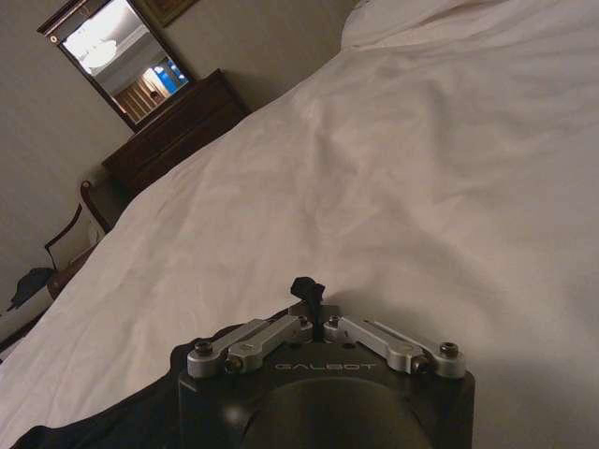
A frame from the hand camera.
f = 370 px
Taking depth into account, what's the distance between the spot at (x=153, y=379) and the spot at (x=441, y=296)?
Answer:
approx 251 mm
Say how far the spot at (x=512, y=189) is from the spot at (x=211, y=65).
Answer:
3205 mm
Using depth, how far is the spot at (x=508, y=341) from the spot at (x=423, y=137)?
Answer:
They're about 220 mm apart.
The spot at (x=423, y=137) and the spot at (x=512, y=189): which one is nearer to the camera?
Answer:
It's the spot at (x=512, y=189).
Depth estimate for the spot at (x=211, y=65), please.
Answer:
About 3022 mm from the camera.
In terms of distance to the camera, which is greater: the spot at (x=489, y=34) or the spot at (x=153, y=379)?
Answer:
Looks like the spot at (x=489, y=34).
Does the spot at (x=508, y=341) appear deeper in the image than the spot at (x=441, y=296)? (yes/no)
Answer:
No
